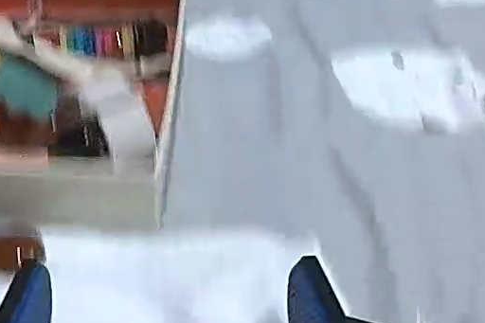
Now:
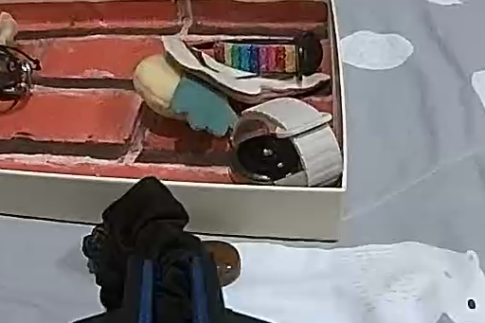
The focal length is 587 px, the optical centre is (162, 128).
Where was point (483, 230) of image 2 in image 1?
[332, 220]
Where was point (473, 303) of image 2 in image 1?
hidden
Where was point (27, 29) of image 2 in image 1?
out of view
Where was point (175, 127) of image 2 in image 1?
out of view
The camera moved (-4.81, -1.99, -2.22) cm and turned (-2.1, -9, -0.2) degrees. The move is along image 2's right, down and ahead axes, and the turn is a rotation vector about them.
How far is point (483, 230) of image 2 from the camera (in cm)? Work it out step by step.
Same point in image 1: (332, 220)
Lens distortion: too large to triangulate
Estimated depth: about 25.9 cm
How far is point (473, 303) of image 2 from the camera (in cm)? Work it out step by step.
Same point in image 1: hidden, so can't triangulate
Estimated depth: about 22.7 cm
